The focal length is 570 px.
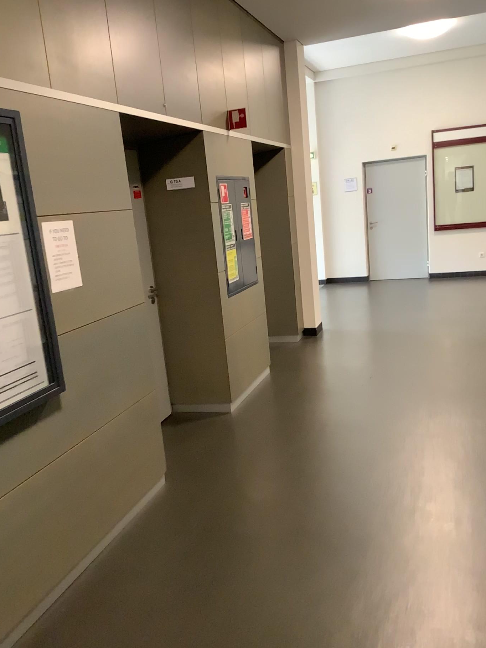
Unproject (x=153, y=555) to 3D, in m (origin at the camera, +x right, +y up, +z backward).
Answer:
(-0.41, -1.07, -2.64)

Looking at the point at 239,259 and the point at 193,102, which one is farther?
the point at 239,259

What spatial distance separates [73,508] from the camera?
2.54 metres

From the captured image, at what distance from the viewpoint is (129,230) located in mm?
3042

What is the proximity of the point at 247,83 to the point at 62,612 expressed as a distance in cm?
424

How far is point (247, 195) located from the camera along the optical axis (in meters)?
4.90

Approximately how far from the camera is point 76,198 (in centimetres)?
256

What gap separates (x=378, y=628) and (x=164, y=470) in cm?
167

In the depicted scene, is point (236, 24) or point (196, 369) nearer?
point (196, 369)

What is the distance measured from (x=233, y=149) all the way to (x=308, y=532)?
3.05m

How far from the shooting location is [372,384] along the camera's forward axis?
465 centimetres

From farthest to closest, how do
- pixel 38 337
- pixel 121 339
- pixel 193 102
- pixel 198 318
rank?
pixel 198 318, pixel 193 102, pixel 121 339, pixel 38 337

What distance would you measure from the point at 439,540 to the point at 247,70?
4043mm

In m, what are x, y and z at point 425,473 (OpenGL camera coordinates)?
(1.02, -0.83, -3.15)

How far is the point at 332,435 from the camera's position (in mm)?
3768

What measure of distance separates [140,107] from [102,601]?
2.45 m

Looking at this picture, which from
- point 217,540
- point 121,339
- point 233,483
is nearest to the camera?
point 217,540

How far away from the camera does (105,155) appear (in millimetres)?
2801

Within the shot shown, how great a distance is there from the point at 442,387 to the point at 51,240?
10.7 feet

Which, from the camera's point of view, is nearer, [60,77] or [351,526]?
[60,77]

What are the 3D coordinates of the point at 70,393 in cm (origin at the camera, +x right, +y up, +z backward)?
(-77, -31, -254)

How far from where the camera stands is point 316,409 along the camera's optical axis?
4264mm

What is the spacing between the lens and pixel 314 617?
218 cm
